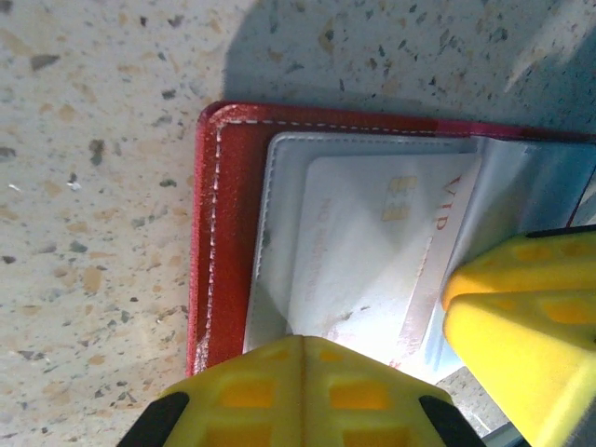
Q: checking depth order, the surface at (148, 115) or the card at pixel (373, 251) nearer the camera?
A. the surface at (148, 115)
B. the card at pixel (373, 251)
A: A
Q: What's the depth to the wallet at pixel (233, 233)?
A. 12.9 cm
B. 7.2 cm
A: B
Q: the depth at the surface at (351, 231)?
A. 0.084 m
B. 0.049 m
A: A
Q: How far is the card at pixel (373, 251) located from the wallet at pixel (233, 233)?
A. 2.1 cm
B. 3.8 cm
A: B
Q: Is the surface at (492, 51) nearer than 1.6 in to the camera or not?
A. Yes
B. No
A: B
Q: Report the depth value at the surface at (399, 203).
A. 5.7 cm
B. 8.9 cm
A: B
